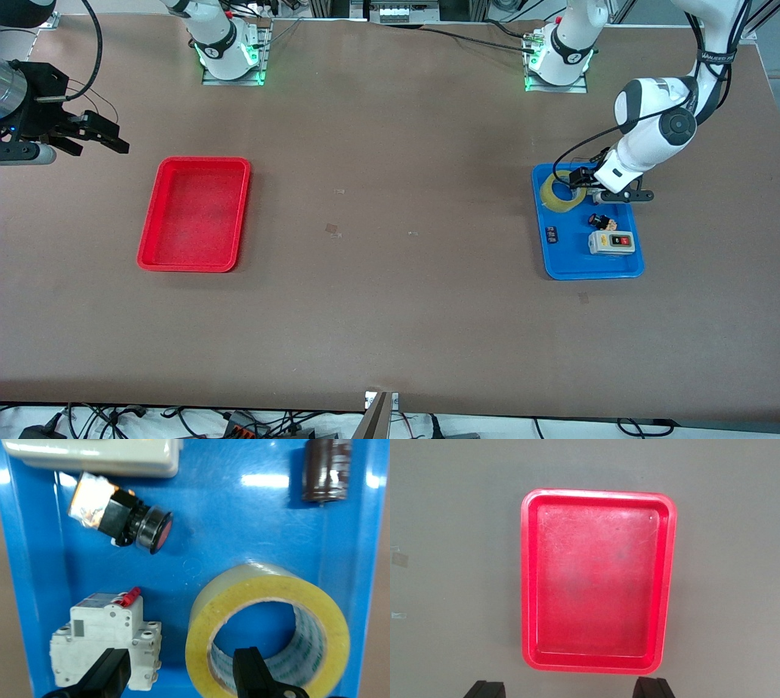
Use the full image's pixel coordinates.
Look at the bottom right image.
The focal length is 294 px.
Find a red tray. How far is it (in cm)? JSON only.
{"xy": [527, 585], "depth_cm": 53.1}
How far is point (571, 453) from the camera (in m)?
0.504
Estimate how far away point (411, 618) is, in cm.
57.5
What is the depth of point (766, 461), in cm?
49.9
